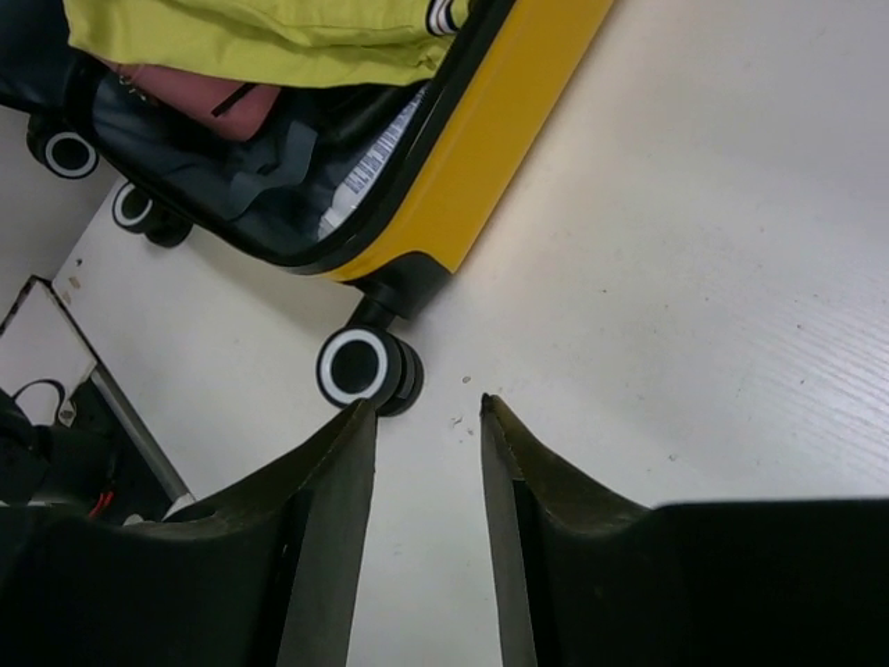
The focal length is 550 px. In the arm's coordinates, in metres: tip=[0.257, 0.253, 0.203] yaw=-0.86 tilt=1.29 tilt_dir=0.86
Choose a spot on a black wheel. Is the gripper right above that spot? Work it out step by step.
Black wheel: pixel (368, 364)
Going straight down, the gripper lands at: (590, 482)
Gap right in the picture ≈ -0.112 m
Gap up in the picture ≈ 0.070 m
Picture right, in the arm's axes = (cos(yaw), sin(yaw)) = (cos(-0.86), sin(-0.86)) = (0.652, -0.758)
Picture up, in the arm's axes = (-sin(yaw), cos(yaw)) = (0.758, 0.652)
Move = gap right × picture right + gap up × picture up = -0.112 × (0.652, -0.758) + 0.070 × (0.758, 0.652) = (-0.020, 0.131) m
Target = tip + move = (0.257, 0.253) + (-0.020, 0.131) = (0.237, 0.384) m
Length of the move = √((-0.020)² + 0.131²) = 0.133 m
Lined up (within 0.02 m)? 0.133 ≥ 0.02, so no
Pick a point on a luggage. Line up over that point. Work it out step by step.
Luggage: pixel (260, 193)
Going straight down, the gripper lands at: (590, 482)
Gap right in the picture ≈ -0.173 m
Gap up in the picture ≈ 0.185 m
Picture right, in the arm's axes = (cos(yaw), sin(yaw)) = (cos(-0.86), sin(-0.86)) = (0.652, -0.758)
Picture up, in the arm's axes = (-sin(yaw), cos(yaw)) = (0.758, 0.652)
Move = gap right × picture right + gap up × picture up = -0.173 × (0.652, -0.758) + 0.185 × (0.758, 0.652) = (0.027, 0.252) m
Target = tip + move = (0.257, 0.253) + (0.027, 0.252) = (0.284, 0.505) m
Length of the move = √(0.027² + 0.252²) = 0.253 m
Lined up to begin with (within 0.02 m)? 0.253 ≥ 0.02, so no
